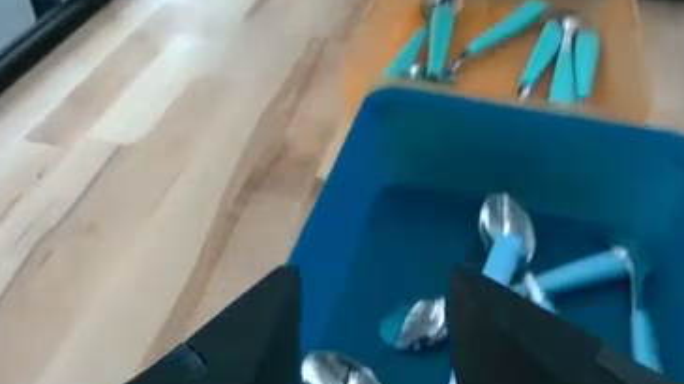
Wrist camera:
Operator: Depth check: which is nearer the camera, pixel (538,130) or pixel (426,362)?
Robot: pixel (426,362)
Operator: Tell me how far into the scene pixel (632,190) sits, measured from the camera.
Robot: 13.6 in
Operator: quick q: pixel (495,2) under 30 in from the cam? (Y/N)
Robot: Y
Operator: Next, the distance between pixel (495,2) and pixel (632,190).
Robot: 10.8 in
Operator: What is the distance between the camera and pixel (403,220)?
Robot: 14.5 in
